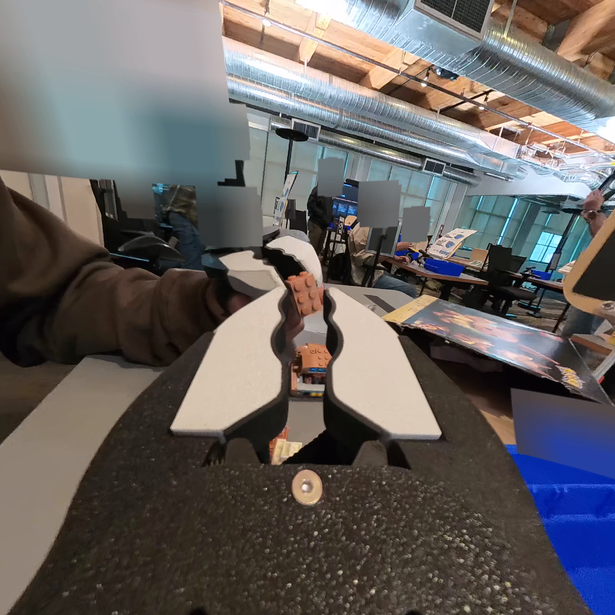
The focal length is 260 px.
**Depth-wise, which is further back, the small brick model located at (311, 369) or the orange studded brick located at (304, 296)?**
The small brick model.

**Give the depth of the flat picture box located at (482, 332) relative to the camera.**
About 40.9 cm.

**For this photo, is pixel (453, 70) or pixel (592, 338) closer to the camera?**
Pixel (592, 338).

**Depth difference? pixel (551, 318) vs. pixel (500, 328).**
About 401.1 cm.

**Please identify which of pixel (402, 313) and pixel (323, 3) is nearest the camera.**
Pixel (402, 313).

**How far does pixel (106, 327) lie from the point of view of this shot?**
About 30.2 cm.

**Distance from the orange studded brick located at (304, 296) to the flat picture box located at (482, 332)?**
About 37.8 cm.

